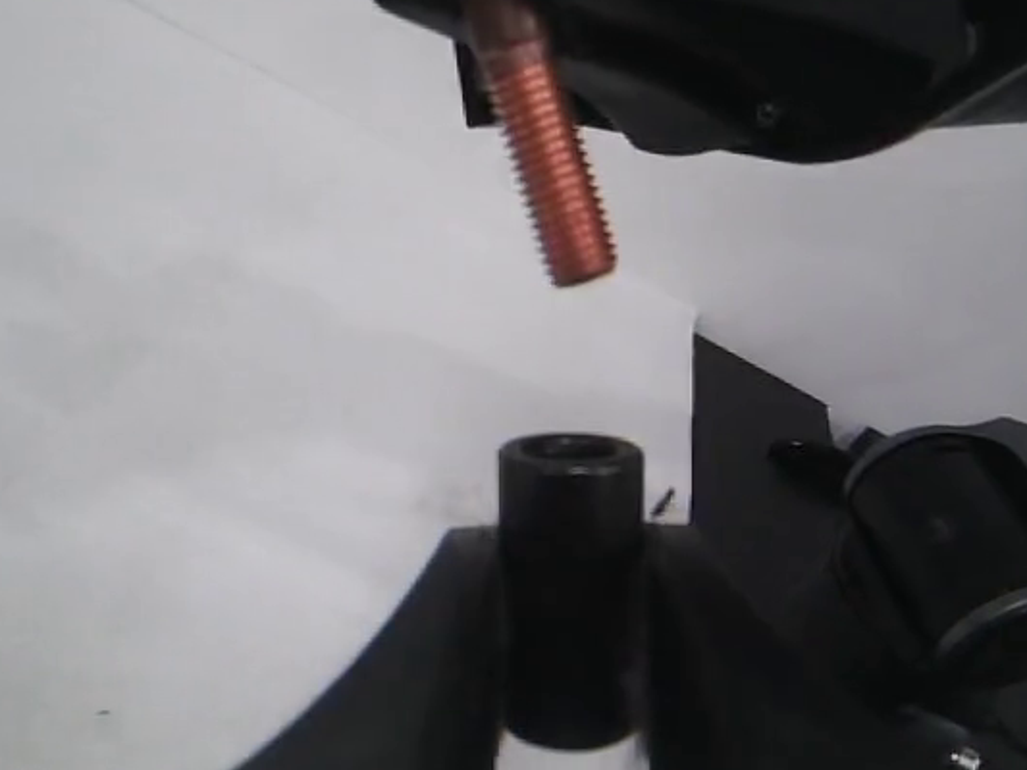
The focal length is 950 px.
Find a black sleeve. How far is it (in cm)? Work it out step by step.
Pixel: (565, 601)
Opposite edges: (571, 434), (571, 749)
Size in pixels = 749 - 434 = 315 px
Actual size ≈ 3.5 cm
Distance from the camera = focal length · actual size / size in pixels = 950 · 3.5 / 315 = 10.6 cm
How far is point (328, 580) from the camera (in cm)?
38.6
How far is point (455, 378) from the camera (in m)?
0.523
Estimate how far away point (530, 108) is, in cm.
12.3
